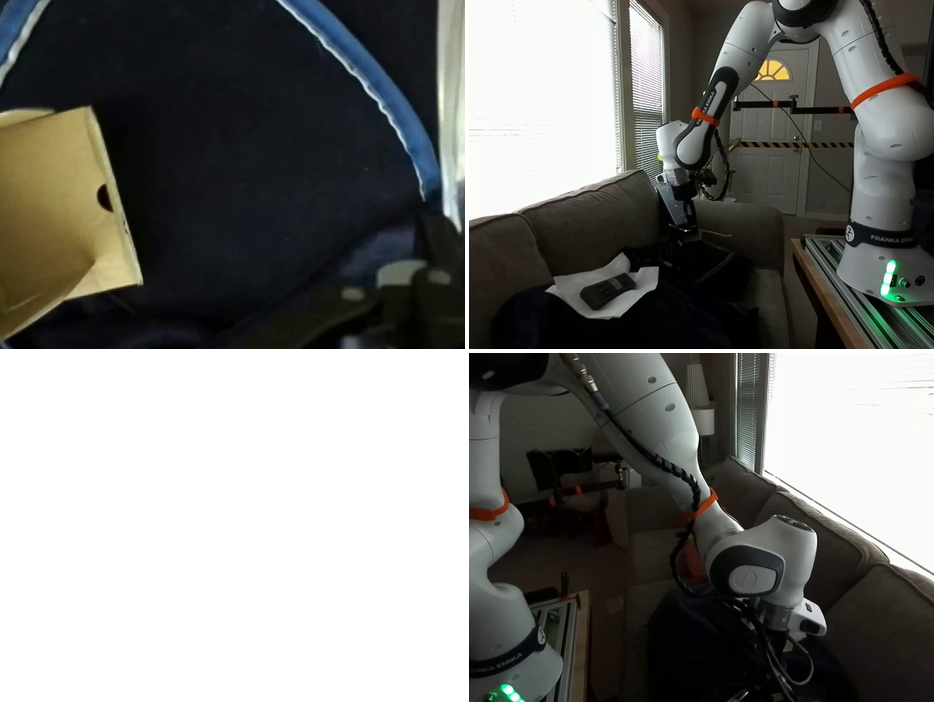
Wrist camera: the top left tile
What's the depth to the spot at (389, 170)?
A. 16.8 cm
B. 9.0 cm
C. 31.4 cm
C
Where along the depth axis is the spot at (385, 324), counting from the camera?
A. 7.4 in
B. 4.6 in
B
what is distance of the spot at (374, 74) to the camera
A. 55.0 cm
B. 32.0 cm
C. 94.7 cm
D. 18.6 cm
B
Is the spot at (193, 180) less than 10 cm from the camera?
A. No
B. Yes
A
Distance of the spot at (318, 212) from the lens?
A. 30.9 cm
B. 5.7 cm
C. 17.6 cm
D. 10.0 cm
A
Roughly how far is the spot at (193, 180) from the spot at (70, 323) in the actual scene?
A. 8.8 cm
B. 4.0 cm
A
